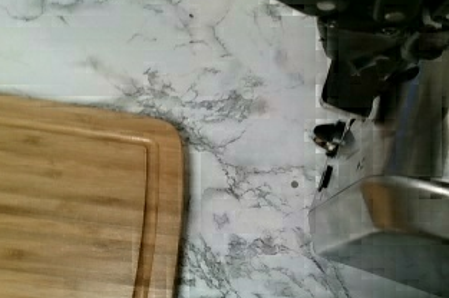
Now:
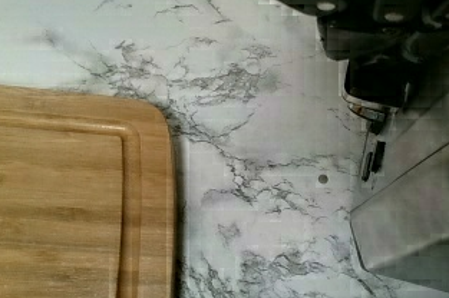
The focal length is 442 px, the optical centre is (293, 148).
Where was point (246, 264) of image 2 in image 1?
[232, 244]
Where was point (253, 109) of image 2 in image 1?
[245, 127]
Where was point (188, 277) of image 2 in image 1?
[189, 250]
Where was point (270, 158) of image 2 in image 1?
[255, 166]
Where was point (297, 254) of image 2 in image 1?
[270, 239]
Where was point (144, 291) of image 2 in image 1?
[157, 258]
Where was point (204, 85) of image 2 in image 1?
[209, 106]
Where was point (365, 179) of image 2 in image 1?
[319, 190]
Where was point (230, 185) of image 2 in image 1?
[224, 185]
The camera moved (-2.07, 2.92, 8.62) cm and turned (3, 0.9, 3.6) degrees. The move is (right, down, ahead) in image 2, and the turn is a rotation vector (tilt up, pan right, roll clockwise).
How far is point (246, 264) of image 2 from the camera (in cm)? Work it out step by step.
Match in image 1: (232, 244)
Lens distortion: small
With the camera's turn undone = (232, 244) rotated by (-3, -0.9, -3.6) degrees = (231, 273)
Disparity in x = 231 - 246 = -15 px
Pixels from centre = 231 - 293 = -62 px
Depth = (focal length * move right - pixels from centre * move ahead) / disparity = (442 * (-2.07) - (-62) * 8.62) / (-15) = (-914.94 - (-534.44)) / (-15) = -380.5 / (-15) = 25.4 cm
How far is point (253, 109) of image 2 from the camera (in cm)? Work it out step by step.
Match in image 1: (245, 127)
Lens distortion: small
With the camera's turn undone = (245, 127) rotated by (-3, -0.9, -3.6) degrees = (238, 153)
Disparity in y = 153 - 109 = 44 px
Pixels from centre = 153 - 148 = 5 px
Depth = (focal length * move down - pixels from centre * move ahead) / disparity = (442 * 2.92 - 5 * 8.62) / 44 = (1290.64 - 43.1) / 44 = 1247.54 / 44 = 28.4 cm
